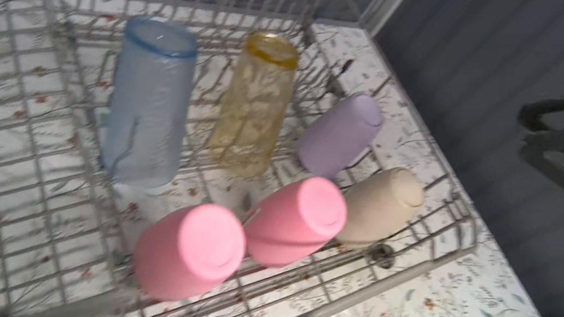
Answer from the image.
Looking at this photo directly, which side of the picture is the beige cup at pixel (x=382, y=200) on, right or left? right
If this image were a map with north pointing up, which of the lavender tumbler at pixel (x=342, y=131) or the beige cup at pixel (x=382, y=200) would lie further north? the lavender tumbler
